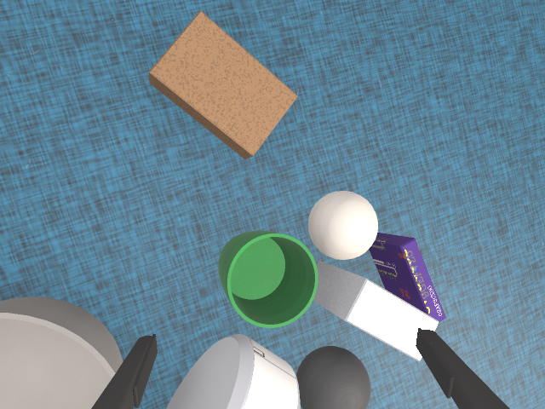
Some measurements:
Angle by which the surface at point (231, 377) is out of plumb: 0 deg
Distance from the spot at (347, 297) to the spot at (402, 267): 1.9 inches
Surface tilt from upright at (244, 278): 90 deg
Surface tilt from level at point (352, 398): 9 deg
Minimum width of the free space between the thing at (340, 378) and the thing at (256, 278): 1.5 inches
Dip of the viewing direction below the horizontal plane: 74 deg
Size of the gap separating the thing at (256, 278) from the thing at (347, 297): 0.6 inches
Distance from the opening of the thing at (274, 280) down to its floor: 1.6 inches
